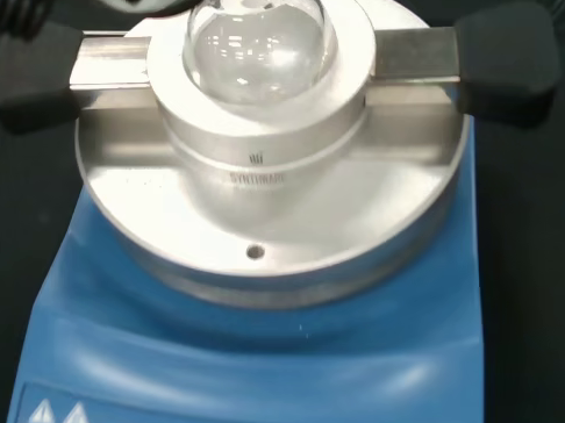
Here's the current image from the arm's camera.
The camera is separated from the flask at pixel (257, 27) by 220 mm.
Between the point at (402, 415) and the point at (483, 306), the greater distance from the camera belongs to the point at (483, 306).
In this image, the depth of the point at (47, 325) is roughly 267 mm.
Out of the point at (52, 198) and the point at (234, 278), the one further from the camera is the point at (52, 198).
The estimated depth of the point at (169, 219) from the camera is 255 mm.
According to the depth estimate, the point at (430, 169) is 253 mm from the camera.
